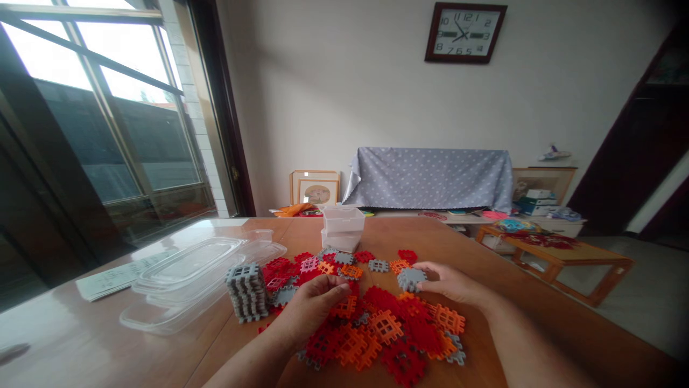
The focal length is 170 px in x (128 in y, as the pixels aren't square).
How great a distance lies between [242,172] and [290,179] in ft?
1.392

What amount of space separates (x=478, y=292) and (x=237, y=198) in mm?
1682

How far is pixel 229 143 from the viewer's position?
4.191 feet

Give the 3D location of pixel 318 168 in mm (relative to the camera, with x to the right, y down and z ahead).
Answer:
(-272, -404, 1690)

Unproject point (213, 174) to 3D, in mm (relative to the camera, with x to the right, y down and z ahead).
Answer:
(-1133, -278, 1469)

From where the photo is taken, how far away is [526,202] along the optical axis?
177.3 centimetres

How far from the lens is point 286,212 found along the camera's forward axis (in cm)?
149.7

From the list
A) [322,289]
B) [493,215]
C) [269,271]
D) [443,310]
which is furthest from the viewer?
[493,215]

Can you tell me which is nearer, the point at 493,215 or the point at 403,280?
the point at 403,280

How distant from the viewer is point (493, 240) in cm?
174.1

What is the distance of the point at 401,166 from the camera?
4.806ft

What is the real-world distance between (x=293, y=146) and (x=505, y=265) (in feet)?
5.590

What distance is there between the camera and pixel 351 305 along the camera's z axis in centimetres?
34.6

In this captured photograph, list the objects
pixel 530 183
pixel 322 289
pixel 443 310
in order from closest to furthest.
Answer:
pixel 322 289 → pixel 443 310 → pixel 530 183

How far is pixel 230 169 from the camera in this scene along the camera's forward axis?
53.17 inches

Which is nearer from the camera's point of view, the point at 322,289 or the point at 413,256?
the point at 322,289

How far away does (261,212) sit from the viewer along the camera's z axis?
1.859 meters

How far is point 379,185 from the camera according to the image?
4.926ft

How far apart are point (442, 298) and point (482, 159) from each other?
168.6 centimetres

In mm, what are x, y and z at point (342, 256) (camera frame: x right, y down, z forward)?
(-10, 228, 513)

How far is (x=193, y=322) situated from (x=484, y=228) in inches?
73.37

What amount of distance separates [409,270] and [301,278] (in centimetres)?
27.1

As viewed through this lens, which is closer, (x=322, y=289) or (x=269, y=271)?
(x=322, y=289)
